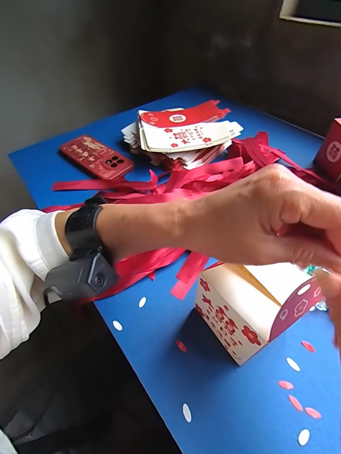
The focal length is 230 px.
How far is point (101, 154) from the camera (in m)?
0.460
